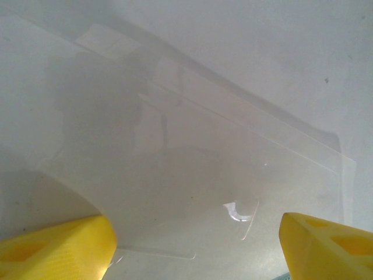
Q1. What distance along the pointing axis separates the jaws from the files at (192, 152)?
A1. 1.2 centimetres

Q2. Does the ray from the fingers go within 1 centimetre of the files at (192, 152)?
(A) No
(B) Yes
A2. A

